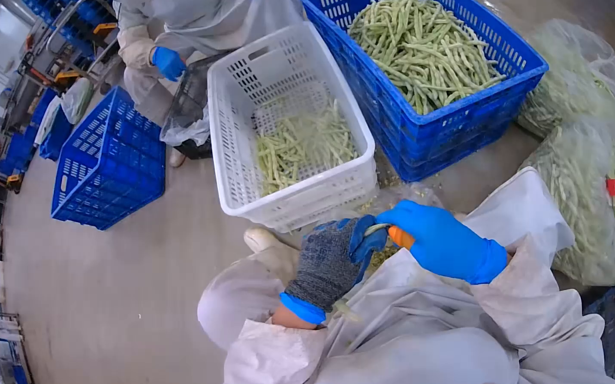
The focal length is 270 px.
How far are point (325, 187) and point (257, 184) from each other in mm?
336

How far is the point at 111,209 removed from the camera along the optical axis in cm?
107.8

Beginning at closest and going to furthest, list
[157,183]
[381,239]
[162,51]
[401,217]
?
[401,217] → [381,239] → [162,51] → [157,183]

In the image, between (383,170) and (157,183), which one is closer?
(383,170)

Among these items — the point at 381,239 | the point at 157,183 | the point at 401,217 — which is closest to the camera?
the point at 401,217

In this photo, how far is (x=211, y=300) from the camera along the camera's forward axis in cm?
45.2

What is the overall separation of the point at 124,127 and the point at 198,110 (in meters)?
0.396

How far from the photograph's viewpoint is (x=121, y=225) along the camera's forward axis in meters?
1.191

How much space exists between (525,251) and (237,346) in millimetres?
355

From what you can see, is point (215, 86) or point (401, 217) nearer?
point (401, 217)

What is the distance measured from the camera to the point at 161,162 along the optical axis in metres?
1.252

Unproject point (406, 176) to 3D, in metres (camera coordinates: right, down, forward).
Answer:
(0.316, -0.055, 0.813)

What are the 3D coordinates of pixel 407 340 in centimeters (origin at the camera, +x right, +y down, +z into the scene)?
(11.7, 17.6, 26.2)

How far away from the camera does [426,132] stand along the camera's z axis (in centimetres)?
53.2

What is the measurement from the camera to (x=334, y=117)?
2.984 ft

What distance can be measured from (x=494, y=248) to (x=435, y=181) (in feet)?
2.111

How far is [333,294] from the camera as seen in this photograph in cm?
28.8

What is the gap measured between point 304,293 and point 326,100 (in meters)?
0.907

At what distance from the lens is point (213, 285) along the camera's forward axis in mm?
472

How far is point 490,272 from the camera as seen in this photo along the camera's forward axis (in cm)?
21.6

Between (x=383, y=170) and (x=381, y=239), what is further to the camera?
(x=383, y=170)

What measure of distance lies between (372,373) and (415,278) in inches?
11.54

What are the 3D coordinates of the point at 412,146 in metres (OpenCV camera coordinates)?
(0.250, -0.113, 0.599)
